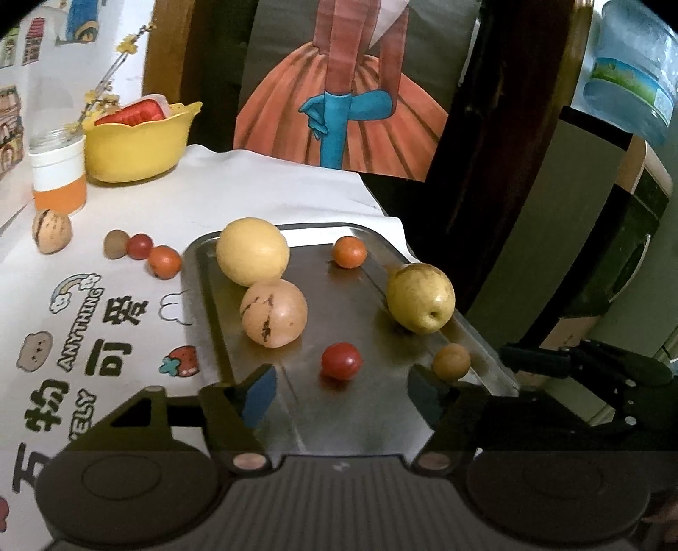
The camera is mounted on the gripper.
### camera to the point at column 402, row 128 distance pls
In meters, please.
about 0.804 meters

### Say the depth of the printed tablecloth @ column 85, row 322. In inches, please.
about 7.0 inches

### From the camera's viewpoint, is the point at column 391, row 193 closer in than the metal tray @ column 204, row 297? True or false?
false

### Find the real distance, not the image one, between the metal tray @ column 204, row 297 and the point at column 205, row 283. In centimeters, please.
about 1.9 centimeters

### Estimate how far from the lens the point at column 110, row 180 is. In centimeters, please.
about 33.1 centimeters

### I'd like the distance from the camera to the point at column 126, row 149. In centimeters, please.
about 30.2 centimeters

